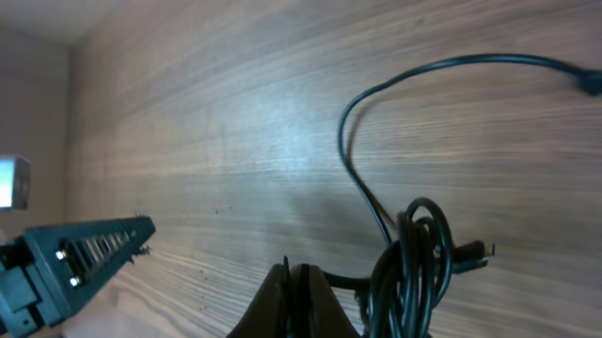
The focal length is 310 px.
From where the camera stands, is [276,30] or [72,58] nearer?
[276,30]

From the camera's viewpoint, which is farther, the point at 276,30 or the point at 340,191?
the point at 276,30

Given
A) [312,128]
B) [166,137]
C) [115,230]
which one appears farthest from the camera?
[166,137]

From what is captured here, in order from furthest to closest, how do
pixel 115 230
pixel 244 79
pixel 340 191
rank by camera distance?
pixel 244 79
pixel 340 191
pixel 115 230

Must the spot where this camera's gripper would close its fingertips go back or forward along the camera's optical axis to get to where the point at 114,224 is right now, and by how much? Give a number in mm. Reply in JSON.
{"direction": "forward", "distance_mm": 136}

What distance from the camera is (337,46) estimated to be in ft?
1.098

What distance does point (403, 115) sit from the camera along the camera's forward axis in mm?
289

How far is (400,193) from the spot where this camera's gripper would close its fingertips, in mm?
217

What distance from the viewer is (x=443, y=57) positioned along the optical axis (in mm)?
270

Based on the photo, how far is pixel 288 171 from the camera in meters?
0.368

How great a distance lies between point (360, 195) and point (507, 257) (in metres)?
0.132

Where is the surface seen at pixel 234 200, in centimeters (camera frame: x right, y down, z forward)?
(-8.7, 4.4, 42.2)

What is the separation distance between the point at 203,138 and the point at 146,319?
1.178 feet

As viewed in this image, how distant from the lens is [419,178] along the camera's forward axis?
27.8 cm

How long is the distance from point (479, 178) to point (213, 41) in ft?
1.334

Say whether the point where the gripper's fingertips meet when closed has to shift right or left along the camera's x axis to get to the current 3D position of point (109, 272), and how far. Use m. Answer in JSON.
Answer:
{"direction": "left", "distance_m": 0.139}

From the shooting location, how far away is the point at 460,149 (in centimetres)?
25.9

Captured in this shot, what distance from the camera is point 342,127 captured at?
0.326 m

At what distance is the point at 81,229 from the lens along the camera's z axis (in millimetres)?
216

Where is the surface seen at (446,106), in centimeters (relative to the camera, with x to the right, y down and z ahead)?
(13.1, -5.4, 26.7)

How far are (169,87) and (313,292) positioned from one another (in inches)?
21.29

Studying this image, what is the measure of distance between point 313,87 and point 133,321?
1.842ft

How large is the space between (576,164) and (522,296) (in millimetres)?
105

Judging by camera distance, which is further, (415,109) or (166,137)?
(166,137)

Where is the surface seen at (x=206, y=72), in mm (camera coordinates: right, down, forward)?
(-141, -148, 471)

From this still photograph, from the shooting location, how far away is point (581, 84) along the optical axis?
0.215m

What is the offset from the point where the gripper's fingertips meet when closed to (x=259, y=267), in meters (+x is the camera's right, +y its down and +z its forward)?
(-0.049, 0.092, 0.296)
